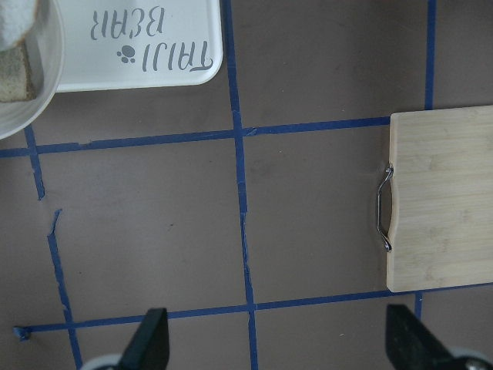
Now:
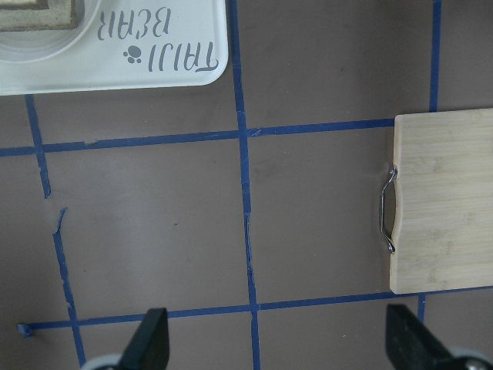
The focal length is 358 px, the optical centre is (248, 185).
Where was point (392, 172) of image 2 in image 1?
[388, 170]
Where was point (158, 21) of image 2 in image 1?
[151, 20]
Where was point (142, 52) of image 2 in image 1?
[136, 52]
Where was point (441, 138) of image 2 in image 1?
[436, 136]
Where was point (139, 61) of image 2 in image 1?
[132, 60]
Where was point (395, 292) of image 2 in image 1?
[392, 290]
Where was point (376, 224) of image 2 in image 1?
[372, 223]
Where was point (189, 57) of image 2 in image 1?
[184, 56]
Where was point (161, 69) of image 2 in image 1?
[155, 69]
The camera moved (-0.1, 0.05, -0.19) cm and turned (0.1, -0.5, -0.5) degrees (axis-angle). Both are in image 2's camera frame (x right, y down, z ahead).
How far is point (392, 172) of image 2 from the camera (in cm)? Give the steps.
In image 1: (388, 170)
Lens distortion: small
Without the rotation = (388, 170) rotated by (-0.1, 0.5, 0.5) degrees = (392, 172)
Shift in x = 392 - 392 = 0 px, too small to triangulate
Depth by eye ≈ 44.3 cm
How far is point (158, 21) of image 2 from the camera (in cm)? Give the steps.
In image 1: (151, 20)
Lens distortion: small
Without the rotation = (151, 20) rotated by (-0.1, 0.5, 0.5) degrees = (156, 20)
Shift in x = 156 - 158 = -2 px, too small to triangulate
Depth by eye ≈ 39.7 cm
